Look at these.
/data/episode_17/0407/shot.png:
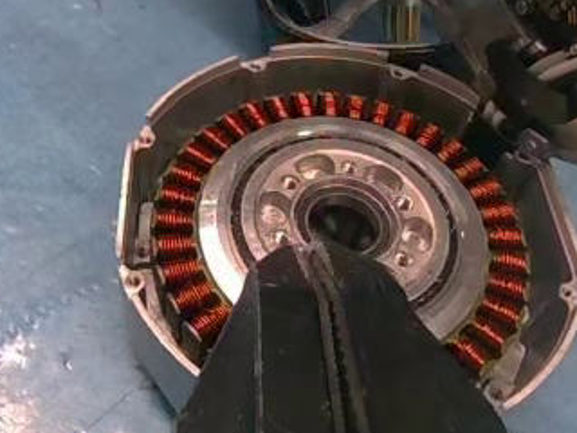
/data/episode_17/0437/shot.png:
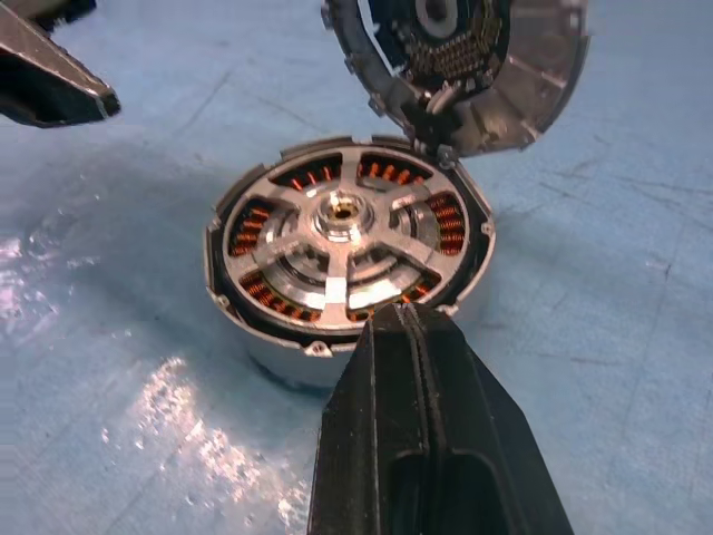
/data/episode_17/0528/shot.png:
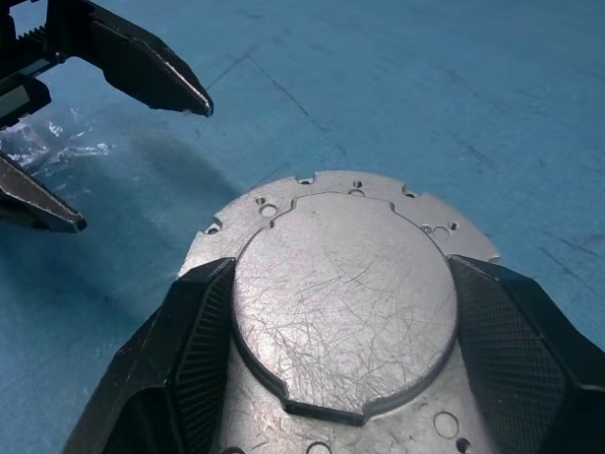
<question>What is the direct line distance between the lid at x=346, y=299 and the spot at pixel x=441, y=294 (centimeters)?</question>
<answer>2.3 centimeters</answer>
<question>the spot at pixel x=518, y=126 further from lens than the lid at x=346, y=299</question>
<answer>Yes</answer>
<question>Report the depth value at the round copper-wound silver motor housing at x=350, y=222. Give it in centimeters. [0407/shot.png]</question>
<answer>15.3 centimeters</answer>
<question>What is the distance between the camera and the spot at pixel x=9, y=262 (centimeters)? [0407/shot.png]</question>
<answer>15.7 centimeters</answer>
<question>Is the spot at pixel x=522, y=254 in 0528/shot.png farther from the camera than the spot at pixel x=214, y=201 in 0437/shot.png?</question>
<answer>No</answer>
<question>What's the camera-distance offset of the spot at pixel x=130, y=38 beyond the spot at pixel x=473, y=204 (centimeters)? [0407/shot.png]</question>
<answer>5.1 centimeters</answer>
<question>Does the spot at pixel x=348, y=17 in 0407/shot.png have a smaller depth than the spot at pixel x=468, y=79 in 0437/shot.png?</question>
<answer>No</answer>
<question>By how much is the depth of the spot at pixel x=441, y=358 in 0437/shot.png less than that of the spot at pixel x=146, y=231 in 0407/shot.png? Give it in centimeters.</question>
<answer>6.6 centimeters</answer>
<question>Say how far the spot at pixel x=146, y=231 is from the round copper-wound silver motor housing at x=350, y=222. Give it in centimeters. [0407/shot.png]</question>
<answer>4.3 centimeters</answer>
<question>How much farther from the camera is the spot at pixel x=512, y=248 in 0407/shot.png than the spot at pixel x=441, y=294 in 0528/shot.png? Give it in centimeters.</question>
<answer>5.7 centimeters</answer>
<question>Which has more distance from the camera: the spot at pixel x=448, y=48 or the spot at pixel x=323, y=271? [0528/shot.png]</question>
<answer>The spot at pixel x=448, y=48</answer>
